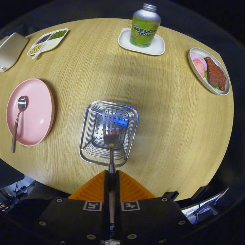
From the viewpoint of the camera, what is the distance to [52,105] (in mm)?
222

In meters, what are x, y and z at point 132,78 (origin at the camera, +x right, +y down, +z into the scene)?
(0.025, -0.120, 0.248)

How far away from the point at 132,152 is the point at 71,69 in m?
0.290

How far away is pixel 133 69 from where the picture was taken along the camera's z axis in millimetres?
247

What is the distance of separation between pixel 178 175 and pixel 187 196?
0.501 feet

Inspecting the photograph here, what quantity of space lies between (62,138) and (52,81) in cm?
18.4

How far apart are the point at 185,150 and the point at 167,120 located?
109mm

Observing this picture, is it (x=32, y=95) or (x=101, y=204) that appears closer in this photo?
(x=101, y=204)

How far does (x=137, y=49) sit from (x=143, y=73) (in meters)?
0.091

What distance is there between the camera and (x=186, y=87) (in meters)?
0.250

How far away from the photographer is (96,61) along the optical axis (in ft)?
0.801

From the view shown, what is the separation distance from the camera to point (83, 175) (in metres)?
0.256

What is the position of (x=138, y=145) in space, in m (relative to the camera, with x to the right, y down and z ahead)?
(0.038, 0.060, 0.254)

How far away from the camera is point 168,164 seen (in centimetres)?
25.8

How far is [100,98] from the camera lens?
9.77 inches

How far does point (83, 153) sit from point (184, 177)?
308mm

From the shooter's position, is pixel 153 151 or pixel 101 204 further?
pixel 153 151

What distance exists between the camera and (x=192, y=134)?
0.255 metres

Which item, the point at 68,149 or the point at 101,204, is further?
the point at 68,149

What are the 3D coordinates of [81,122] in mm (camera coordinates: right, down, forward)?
(-97, 0, 249)

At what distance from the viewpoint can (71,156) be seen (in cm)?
25.3
